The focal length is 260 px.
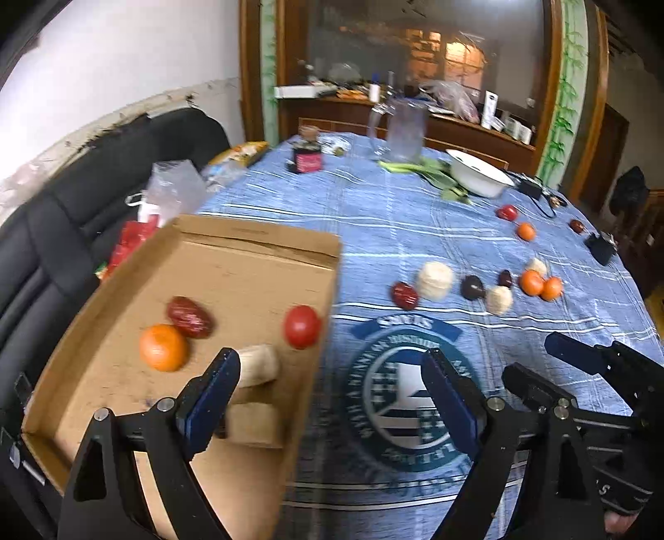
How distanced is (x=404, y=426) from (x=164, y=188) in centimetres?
73.3

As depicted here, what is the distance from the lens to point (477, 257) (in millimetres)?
286

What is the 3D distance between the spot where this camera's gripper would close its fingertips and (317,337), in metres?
0.052

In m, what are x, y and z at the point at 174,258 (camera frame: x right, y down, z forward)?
(-0.181, -0.025, 0.254)

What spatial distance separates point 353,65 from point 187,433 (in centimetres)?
141.3

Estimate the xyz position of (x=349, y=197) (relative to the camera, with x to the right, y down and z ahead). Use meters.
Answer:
(0.026, -0.119, 0.354)

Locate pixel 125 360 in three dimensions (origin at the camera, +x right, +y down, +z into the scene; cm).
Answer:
(-17.4, 6.8, 15.5)

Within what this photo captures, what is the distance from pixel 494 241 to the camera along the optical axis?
1.027 feet

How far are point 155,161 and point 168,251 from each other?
88.2cm

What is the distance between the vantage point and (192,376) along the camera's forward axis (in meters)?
0.160

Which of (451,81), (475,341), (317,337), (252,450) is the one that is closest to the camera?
(252,450)

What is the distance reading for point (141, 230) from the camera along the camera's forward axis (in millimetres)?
524

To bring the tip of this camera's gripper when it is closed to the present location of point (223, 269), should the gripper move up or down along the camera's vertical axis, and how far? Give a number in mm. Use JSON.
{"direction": "up", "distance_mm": 45}

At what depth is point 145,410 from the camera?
0.429 feet

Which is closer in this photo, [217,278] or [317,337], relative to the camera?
[317,337]

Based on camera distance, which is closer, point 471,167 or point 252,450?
point 252,450

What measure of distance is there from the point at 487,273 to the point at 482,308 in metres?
0.060

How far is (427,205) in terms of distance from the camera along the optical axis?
1.157 feet

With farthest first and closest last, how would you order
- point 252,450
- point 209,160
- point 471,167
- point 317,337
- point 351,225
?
point 209,160, point 471,167, point 351,225, point 317,337, point 252,450

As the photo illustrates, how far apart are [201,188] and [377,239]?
633mm

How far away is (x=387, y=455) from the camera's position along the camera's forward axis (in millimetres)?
135

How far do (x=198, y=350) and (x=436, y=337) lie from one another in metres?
0.201

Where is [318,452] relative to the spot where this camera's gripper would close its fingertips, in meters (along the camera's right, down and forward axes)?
(-0.008, 0.079, 0.009)

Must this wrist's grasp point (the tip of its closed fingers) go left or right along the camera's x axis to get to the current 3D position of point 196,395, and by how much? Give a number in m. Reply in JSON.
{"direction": "left", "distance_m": 0.046}

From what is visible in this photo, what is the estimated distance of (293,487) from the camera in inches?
4.79

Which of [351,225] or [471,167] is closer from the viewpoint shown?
[351,225]

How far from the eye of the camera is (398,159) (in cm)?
47.0
